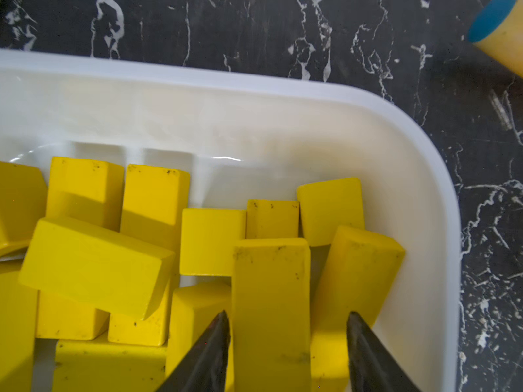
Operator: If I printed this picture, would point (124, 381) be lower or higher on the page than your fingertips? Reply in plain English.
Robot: In the picture, point (124, 381) appears lower than the fingertips.
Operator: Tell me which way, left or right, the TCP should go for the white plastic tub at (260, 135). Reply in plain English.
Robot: To line up with the white plastic tub at (260, 135), the gripper must shift left.
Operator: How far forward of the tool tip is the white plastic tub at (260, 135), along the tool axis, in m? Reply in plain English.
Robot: Only counting the approach direction, the white plastic tub at (260, 135) is forward of the fingertip plane by 0.049 metres.
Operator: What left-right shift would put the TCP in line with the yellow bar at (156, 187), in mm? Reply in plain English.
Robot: For the fingers to line up with the yellow bar at (156, 187), the hand should shift 74 millimetres to the left.
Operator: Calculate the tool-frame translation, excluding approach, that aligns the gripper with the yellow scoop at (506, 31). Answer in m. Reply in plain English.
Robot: To center the yellow scoop at (506, 31) on the tool axis, the gripper moves 0.121 metres to the right and 0.111 metres up.
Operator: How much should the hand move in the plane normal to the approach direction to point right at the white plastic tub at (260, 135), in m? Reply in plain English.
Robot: In the gripper's frame, pointing the fingers straight at the white plastic tub at (260, 135) calls for a shift of 0.016 metres to the left and 0.065 metres up.
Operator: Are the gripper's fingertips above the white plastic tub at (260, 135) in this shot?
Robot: No.
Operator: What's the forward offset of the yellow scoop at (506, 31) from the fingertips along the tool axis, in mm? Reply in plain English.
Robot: The gripper's remaining advance to be level with the yellow scoop at (506, 31) is 88 millimetres.
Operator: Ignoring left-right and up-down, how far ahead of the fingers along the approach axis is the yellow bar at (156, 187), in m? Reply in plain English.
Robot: Looking down the gripper's axis, the fingertips are behind the yellow bar at (156, 187) by 0.047 metres.
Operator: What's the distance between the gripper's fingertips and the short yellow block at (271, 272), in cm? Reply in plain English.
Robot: The gap between the jaw tips and the short yellow block at (271, 272) is about 2.7 centimetres.
